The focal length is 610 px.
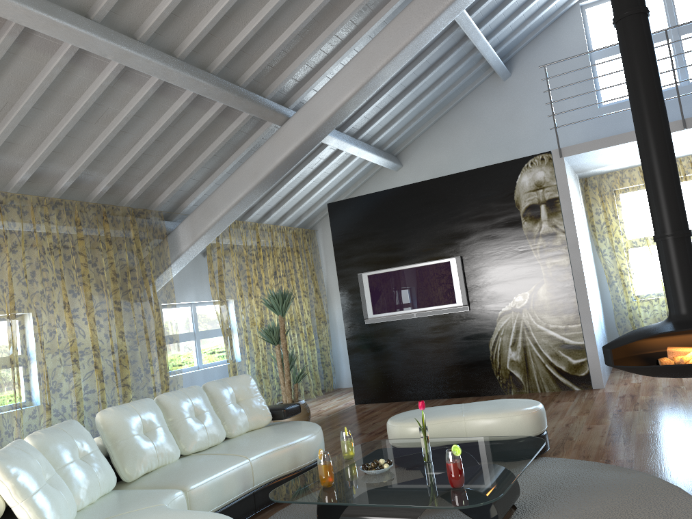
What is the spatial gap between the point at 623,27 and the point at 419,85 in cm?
354

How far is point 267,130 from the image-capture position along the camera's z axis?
6.68m

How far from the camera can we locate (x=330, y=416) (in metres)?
7.07

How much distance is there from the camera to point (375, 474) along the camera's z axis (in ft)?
10.3

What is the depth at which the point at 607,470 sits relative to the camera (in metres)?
3.58

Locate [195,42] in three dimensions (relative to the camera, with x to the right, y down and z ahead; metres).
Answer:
(-1.23, -1.77, 4.97)

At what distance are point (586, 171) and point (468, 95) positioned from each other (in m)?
2.13

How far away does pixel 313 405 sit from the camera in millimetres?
8170

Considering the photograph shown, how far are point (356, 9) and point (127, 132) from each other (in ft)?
7.95

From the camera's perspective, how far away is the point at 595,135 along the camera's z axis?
801 centimetres

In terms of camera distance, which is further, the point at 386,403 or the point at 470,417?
the point at 386,403

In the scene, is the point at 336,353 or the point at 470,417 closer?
the point at 470,417

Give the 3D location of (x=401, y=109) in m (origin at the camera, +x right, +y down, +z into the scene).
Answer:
(0.75, -2.02, 8.16)

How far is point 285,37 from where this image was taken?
554 centimetres

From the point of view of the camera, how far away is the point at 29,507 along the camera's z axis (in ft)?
7.97

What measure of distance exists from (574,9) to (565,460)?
6523mm

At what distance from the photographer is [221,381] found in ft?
14.8

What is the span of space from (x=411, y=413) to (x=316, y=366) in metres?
16.2

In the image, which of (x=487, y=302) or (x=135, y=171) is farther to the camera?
(x=487, y=302)

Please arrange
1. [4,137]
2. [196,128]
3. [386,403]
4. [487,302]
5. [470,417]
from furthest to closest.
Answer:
[386,403] > [487,302] > [196,128] > [4,137] > [470,417]

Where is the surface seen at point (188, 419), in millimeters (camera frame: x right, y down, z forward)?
(-1023, 1039, 3938)

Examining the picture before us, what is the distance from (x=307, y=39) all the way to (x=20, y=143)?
270 centimetres

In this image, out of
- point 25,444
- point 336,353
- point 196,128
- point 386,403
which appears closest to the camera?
point 25,444
